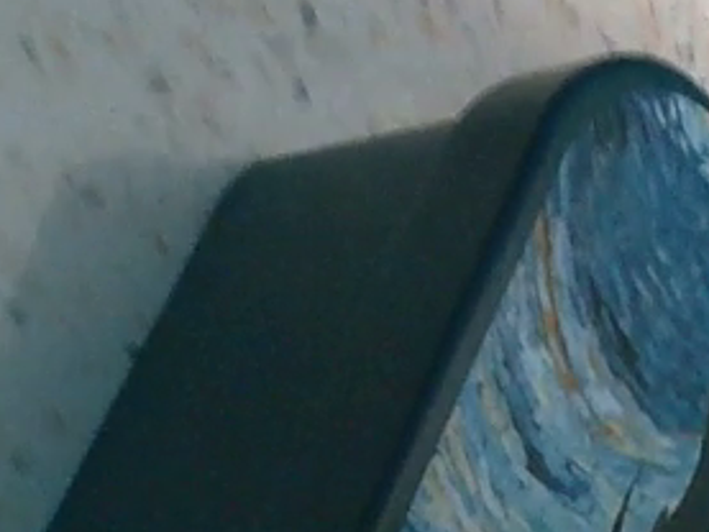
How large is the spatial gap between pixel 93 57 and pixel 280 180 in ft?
0.102

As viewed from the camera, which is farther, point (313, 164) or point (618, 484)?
point (313, 164)

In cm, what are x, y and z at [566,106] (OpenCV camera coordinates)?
(1.9, -1.4, 8.7)

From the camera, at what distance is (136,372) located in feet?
0.451

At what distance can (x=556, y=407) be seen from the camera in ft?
0.279

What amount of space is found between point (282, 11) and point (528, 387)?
89 mm

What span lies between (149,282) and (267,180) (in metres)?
0.023

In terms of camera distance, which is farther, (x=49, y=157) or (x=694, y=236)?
(x=49, y=157)

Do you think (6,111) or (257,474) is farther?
(6,111)

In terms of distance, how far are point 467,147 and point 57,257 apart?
6.6cm

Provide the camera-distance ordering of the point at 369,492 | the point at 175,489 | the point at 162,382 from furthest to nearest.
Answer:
the point at 162,382 → the point at 175,489 → the point at 369,492

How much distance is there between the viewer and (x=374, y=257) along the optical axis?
0.324 ft

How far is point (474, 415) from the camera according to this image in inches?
3.19

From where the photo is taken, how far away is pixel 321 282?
4.16 inches

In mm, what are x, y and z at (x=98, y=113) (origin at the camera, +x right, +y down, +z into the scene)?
(-34, -20, 140)

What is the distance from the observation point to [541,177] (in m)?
0.085

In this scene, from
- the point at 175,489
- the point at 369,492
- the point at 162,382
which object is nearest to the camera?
the point at 369,492

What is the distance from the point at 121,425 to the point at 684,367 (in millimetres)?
74

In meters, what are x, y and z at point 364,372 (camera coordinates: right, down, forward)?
(0.001, 0.009, 0.088)

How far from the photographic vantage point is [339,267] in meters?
0.104

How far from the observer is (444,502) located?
0.260 ft

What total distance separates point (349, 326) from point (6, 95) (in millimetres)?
65

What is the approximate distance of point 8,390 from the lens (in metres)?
0.134
